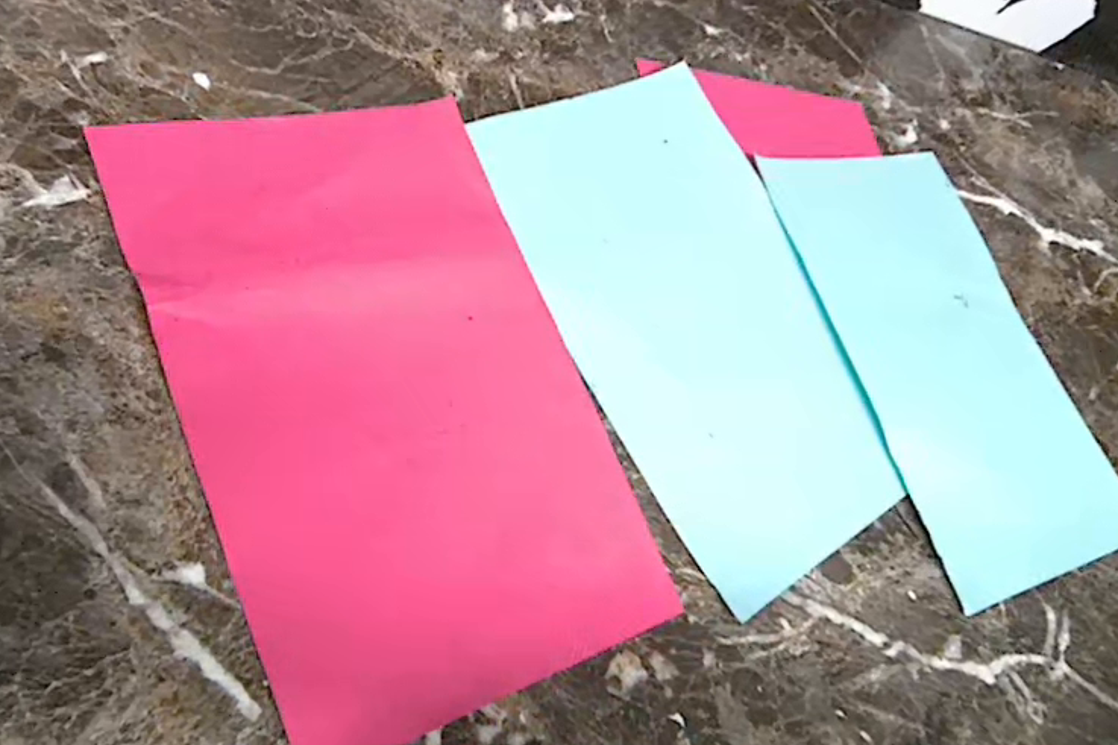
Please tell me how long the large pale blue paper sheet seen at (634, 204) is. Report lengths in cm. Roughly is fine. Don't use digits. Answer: twenty-one centimetres
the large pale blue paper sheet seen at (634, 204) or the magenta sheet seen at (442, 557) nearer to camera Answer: the magenta sheet
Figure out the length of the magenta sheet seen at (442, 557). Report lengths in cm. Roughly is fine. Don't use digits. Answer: twenty-one centimetres
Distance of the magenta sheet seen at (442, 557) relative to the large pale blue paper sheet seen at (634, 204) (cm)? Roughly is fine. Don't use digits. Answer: nineteen centimetres
